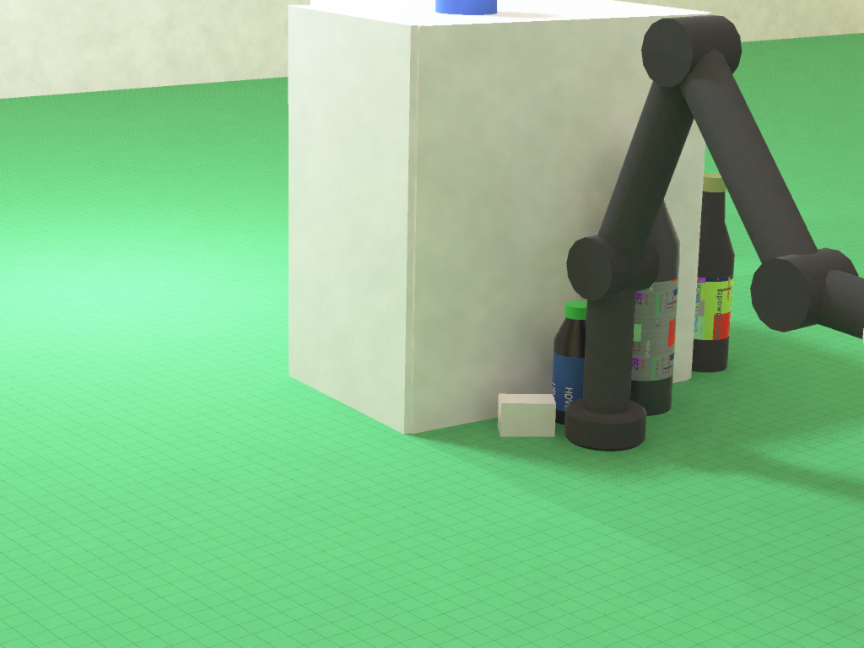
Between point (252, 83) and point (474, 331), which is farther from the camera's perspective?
point (252, 83)

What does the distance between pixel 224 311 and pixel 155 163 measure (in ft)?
3.77

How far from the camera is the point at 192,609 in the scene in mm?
1386

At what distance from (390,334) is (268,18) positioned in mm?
2965

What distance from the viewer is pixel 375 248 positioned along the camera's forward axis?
5.963ft

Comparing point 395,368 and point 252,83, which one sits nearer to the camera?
point 395,368

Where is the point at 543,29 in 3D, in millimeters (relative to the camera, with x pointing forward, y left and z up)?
(1795, -116, 305)

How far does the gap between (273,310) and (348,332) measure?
42.8 centimetres

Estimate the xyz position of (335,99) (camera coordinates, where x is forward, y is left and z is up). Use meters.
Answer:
(1.845, 0.103, 0.239)

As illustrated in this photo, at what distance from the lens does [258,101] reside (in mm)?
4230

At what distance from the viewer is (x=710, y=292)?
2.03 m

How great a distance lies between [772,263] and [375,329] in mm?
501

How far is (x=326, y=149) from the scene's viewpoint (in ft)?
6.15

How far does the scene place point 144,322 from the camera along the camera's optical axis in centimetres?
222.6

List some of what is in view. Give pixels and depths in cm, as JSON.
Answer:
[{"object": "bottle", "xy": [713, 281], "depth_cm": 203.0}]

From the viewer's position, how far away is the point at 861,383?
6.656 feet

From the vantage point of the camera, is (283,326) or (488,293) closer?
(488,293)

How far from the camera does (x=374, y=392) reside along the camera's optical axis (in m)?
1.86
